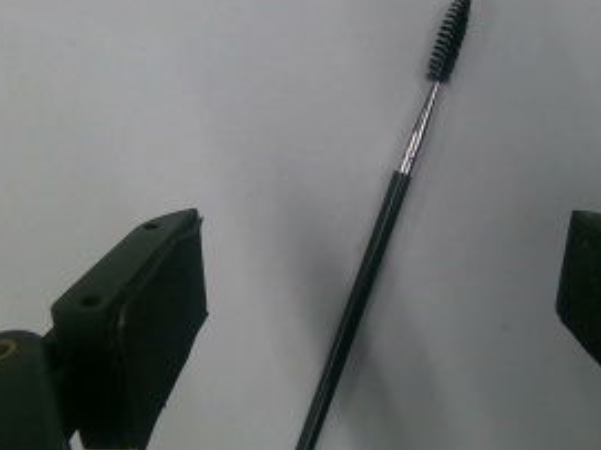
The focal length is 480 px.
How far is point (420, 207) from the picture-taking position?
155 millimetres

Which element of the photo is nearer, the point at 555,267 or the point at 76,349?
the point at 76,349

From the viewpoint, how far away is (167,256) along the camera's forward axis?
0.086 m

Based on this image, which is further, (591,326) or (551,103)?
(551,103)

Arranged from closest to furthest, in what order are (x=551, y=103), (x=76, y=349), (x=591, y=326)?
(x=76, y=349) < (x=591, y=326) < (x=551, y=103)

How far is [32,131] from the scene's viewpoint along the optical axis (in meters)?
0.168

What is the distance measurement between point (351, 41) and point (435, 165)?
4.9 cm

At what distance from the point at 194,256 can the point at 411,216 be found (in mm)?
82

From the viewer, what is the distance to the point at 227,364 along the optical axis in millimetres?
163

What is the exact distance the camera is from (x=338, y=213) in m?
0.158

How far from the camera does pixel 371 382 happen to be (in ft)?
0.518

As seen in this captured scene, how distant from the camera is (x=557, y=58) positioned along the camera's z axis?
0.489ft

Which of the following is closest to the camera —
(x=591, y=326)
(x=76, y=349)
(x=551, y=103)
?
(x=76, y=349)

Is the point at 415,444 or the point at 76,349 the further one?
the point at 415,444

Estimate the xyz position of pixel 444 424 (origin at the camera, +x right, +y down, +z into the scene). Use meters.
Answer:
(0.048, 0.067, 0.156)

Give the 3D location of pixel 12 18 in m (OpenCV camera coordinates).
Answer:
(-0.096, -0.069, 0.167)

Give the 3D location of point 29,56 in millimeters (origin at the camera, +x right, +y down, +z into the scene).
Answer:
(-90, -56, 167)

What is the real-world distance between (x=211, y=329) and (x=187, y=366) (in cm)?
1.5

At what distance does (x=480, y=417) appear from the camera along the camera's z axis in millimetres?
155

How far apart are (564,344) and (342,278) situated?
0.076 m

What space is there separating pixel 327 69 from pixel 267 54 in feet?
0.066

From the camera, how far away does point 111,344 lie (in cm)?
6.9

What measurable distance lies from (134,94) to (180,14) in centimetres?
3.0
